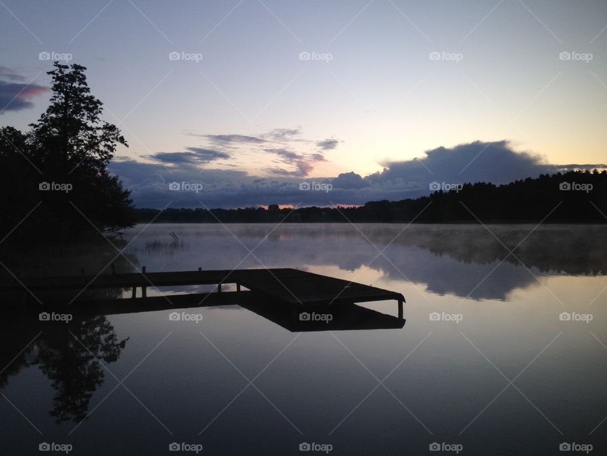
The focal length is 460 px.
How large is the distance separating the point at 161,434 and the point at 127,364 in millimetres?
3495

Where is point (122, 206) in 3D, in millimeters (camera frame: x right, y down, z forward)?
(-16163, -1883, 41390)

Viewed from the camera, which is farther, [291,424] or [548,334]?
[548,334]

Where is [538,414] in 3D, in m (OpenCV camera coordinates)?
(3.50, 2.78, 6.92)

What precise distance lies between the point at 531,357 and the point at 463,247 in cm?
3605

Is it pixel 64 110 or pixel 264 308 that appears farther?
pixel 64 110

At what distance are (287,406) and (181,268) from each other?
21.0 meters

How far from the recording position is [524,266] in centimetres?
2789

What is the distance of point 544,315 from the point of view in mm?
14043

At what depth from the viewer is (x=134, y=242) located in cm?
6093

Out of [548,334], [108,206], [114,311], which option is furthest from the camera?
[108,206]

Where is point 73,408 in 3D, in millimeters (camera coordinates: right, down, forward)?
(-3545, 2788, 7157)

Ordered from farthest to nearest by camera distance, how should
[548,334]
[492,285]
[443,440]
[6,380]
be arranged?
[492,285] > [548,334] > [6,380] > [443,440]

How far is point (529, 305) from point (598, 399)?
27.9 feet

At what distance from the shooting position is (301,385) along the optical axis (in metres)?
8.16

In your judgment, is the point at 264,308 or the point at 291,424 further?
the point at 264,308

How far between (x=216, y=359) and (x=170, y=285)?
9.00 m

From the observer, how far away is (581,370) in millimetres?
9019

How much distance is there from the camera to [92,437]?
6216mm

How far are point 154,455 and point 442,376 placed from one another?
529 cm

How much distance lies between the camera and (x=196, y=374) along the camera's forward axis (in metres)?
8.75

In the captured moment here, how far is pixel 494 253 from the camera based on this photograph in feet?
126

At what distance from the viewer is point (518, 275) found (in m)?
23.8
